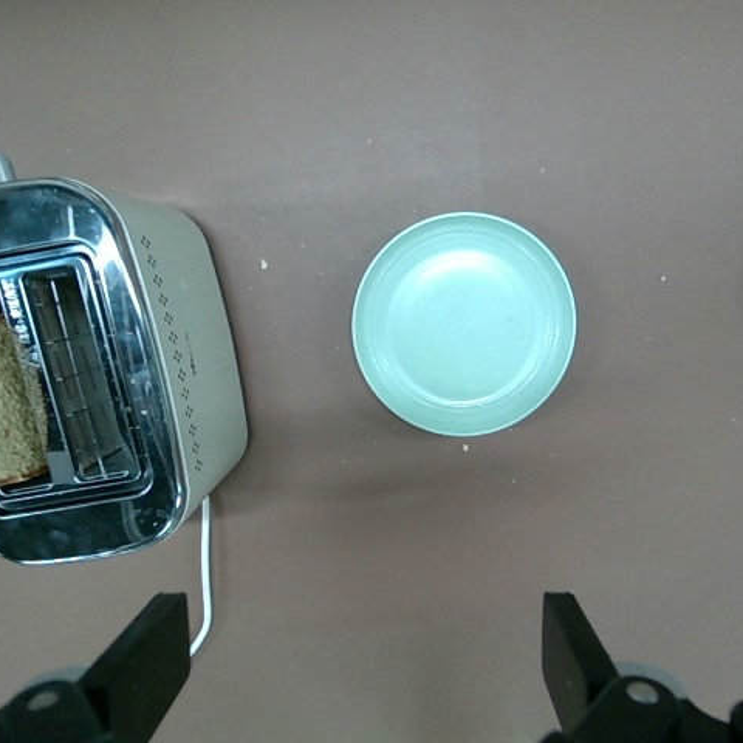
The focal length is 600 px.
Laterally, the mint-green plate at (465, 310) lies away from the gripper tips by 6.3 centimetres to the right.
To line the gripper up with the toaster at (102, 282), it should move 17.6 centimetres to the left and 10.3 centimetres up.
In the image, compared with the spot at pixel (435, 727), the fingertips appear higher.
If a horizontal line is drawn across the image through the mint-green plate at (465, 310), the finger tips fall below it.
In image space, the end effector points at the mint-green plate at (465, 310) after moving up.
